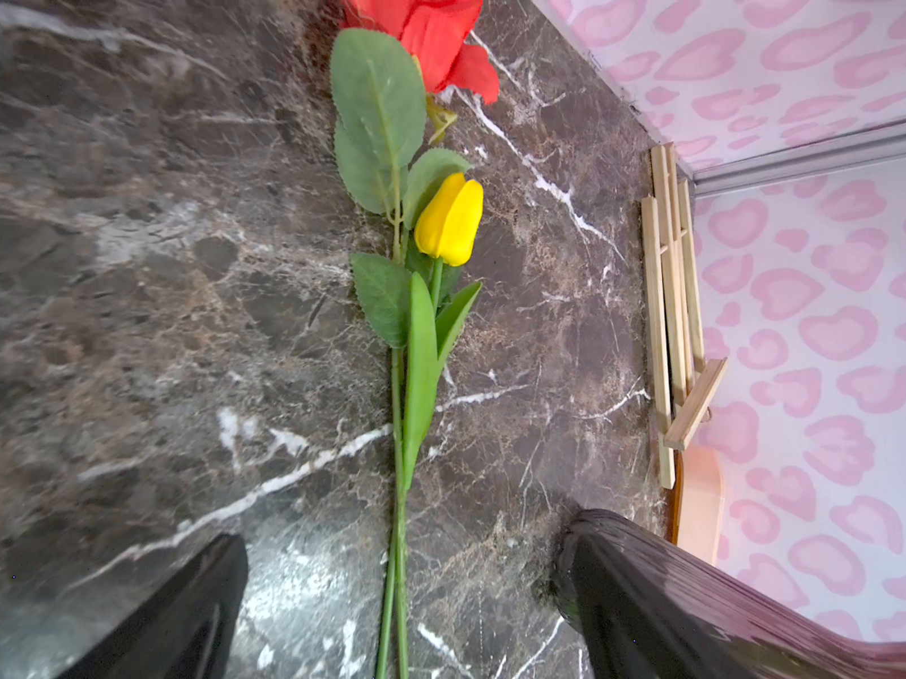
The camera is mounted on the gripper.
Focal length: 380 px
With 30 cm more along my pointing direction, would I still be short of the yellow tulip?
no
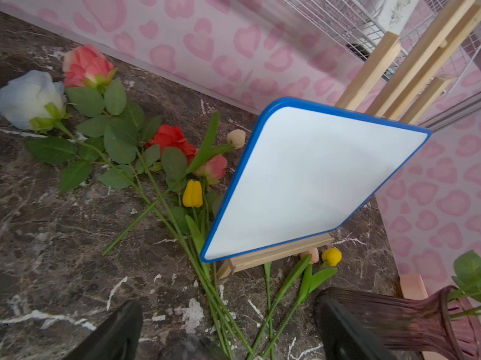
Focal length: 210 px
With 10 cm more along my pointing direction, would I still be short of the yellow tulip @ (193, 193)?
yes
